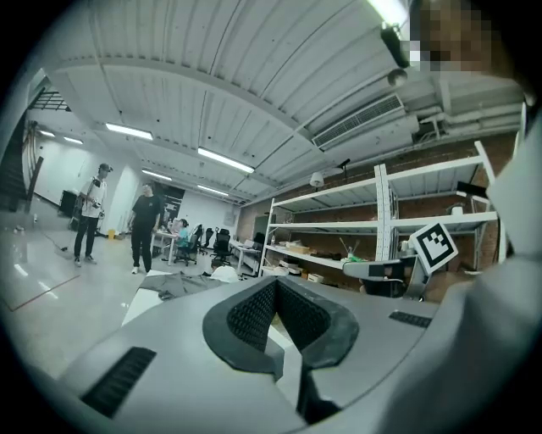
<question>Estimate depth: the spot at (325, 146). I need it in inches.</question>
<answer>I'd estimate 70 inches.</answer>
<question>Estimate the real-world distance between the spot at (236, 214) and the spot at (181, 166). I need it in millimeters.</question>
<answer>Around 3317 millimeters, point to point.</answer>
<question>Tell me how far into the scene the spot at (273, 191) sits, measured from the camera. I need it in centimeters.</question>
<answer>The depth is 417 centimeters.</answer>
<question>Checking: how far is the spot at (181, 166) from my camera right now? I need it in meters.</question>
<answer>Maybe 3.74 meters.</answer>
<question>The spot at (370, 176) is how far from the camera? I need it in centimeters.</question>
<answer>It's roughly 167 centimeters from the lens.</answer>
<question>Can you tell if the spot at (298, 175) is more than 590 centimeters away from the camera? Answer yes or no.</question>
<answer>no</answer>
